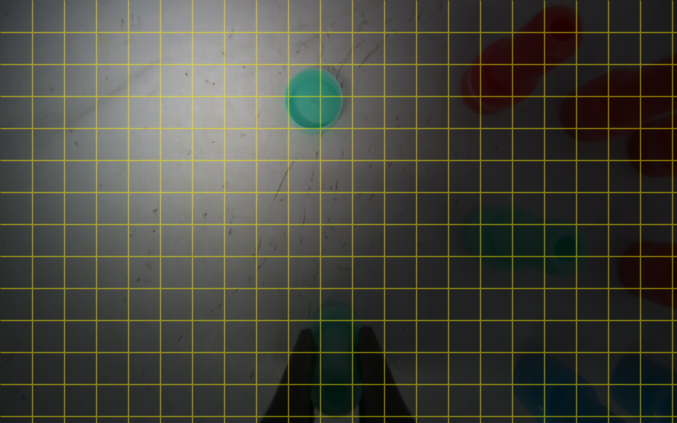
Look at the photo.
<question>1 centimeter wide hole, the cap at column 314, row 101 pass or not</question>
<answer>No.</answer>
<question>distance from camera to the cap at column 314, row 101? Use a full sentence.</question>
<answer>From the lens, the cap at column 314, row 101 is about 11.2 centimeters away.</answer>
